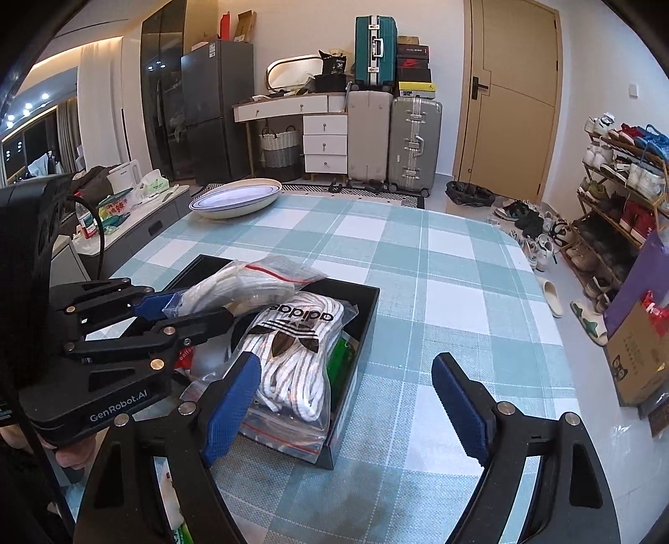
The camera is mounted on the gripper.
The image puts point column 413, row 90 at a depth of 4.4 feet.
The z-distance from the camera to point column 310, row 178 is 6.5 feet.
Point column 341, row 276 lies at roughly 1.0 feet from the camera.
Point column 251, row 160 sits 6.7 feet from the camera.
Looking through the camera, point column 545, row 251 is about 3.4 feet away.
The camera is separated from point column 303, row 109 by 5.1 feet.
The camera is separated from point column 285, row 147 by 5.9 feet.
